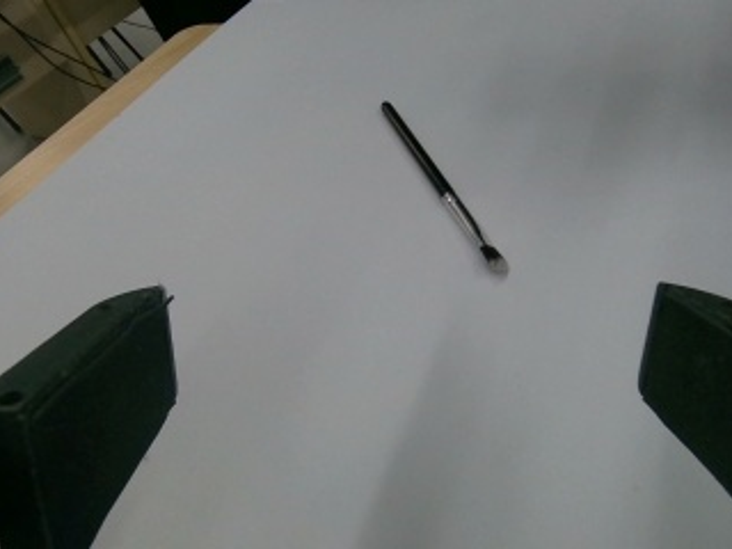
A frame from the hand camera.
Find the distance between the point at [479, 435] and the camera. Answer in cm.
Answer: Somewhere near 17.2 cm.
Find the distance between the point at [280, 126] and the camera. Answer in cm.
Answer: Somewhere near 32.6 cm.
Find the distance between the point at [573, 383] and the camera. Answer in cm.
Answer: Somewhere near 17.8 cm.
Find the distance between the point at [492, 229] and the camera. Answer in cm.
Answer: Somewhere near 23.1 cm.
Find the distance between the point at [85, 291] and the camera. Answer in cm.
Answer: Somewhere near 26.2 cm.
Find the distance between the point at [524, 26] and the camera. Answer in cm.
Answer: Somewhere near 34.6 cm.
